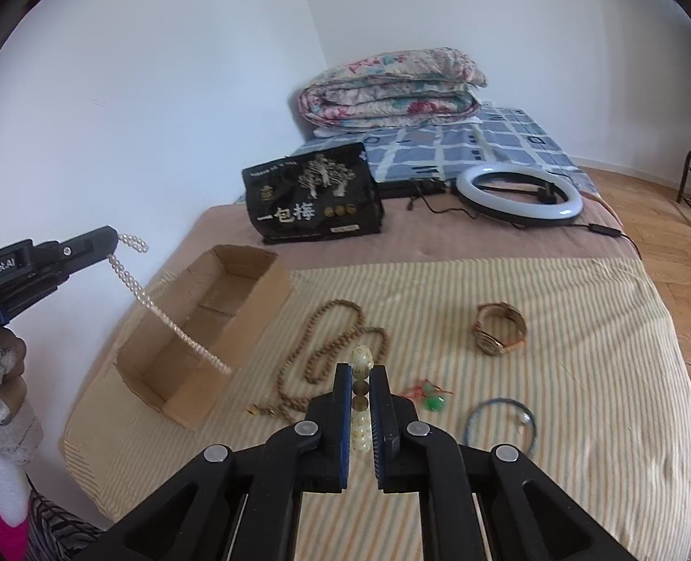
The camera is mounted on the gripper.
[INFO] the surface at (x=602, y=269) distance to camera: 28.9 centimetres
[INFO] the striped yellow blanket located at (x=588, y=368) or the surface at (x=266, y=151) in front: The striped yellow blanket located at (x=588, y=368)
[INFO] front-most of the surface at (x=281, y=180), the surface at (x=164, y=439): The surface at (x=164, y=439)
[INFO] pixel of the open brown cardboard box: (x=240, y=275)
